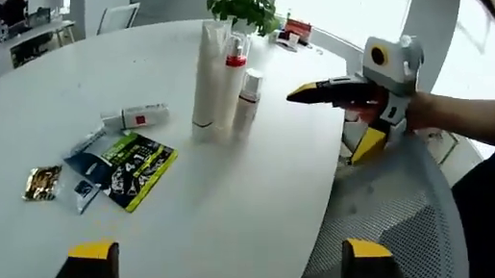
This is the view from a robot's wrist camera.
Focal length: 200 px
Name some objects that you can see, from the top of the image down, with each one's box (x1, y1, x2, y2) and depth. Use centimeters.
1. gray mesh chair: [97, 3, 140, 35], 90.3 cm
2. white squeeze tube: [192, 20, 231, 141], 21.8 cm
3. white bottle with red cap: [214, 35, 247, 137], 29.6 cm
4. small white bottle: [233, 68, 263, 138], 28.7 cm
5. small white bottle: [101, 104, 169, 132], 31.1 cm
6. black and green packet: [64, 130, 177, 213], 25.9 cm
7. clear plastic bag: [54, 166, 99, 215], 21.5 cm

